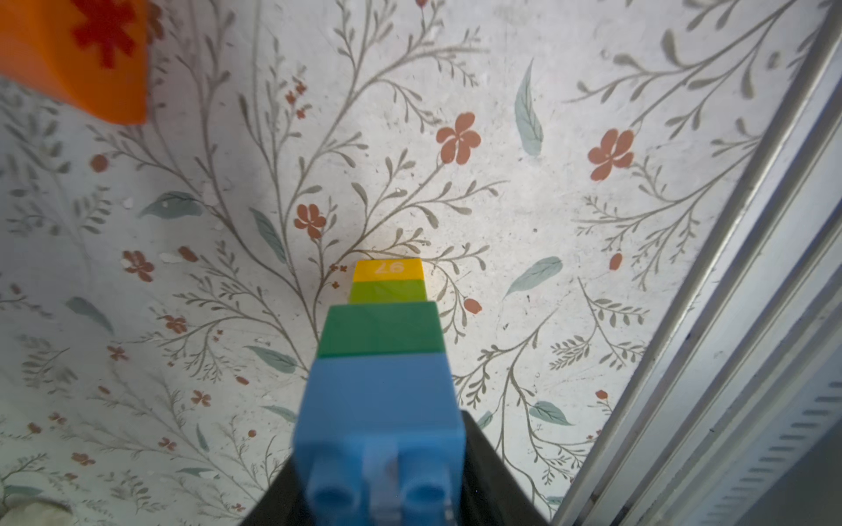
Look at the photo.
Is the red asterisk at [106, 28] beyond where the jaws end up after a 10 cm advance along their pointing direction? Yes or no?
No.
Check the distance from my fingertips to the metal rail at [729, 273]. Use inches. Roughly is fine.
Close to 7 in.
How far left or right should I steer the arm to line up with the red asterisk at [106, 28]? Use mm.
It comes to 93 mm left.
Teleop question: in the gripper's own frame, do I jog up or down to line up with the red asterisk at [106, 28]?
Move the gripper up.
